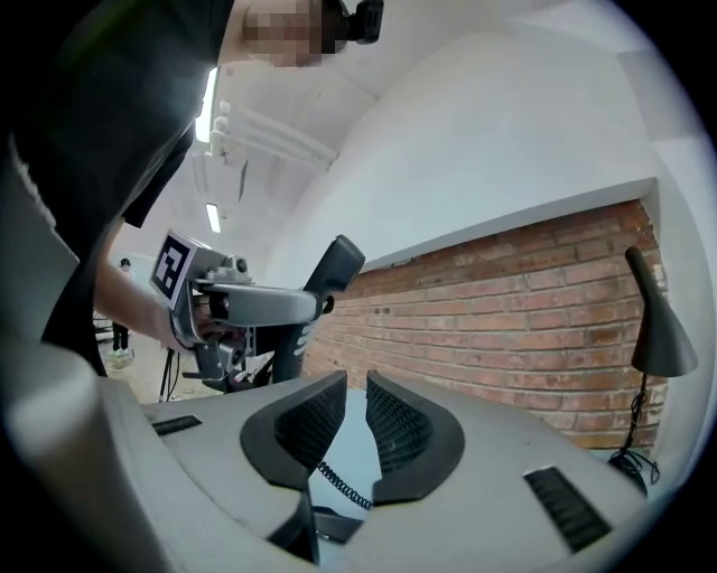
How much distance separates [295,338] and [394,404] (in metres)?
0.107

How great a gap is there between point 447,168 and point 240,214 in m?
3.659

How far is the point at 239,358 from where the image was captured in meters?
0.143

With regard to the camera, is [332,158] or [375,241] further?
[332,158]

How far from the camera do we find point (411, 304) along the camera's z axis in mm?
711

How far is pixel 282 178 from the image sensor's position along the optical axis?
207.5cm

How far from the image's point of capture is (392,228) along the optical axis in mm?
693

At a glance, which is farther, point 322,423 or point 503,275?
point 503,275

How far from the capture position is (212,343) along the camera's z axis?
0.407 ft

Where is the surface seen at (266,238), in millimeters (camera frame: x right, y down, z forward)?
(-2292, -1148, 3775)

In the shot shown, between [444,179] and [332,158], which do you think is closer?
[444,179]

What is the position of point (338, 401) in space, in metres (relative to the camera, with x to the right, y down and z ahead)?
(-0.013, 0.073, 0.094)

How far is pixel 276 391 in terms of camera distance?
72 millimetres

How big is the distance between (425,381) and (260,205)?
339.1 centimetres

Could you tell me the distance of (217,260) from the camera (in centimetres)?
14.8

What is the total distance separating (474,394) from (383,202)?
874 millimetres

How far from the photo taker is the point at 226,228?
3188mm
